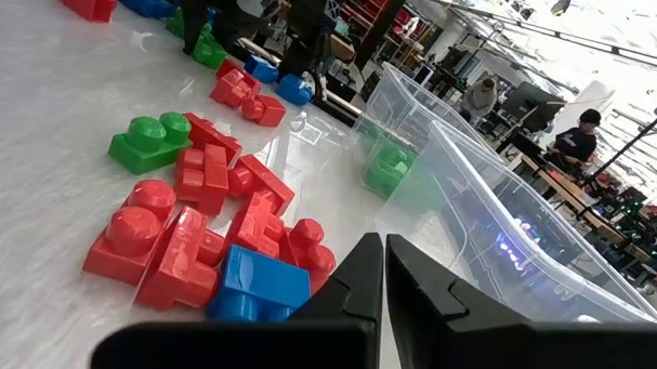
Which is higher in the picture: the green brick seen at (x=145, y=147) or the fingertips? the green brick seen at (x=145, y=147)
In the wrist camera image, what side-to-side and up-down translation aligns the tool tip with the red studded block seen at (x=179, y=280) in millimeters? 106 mm left / 61 mm down
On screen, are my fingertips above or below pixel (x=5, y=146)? below
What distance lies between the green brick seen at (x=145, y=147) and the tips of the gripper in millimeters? approximately 255 mm
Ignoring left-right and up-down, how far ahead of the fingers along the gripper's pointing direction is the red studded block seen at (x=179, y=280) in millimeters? approximately 75 mm
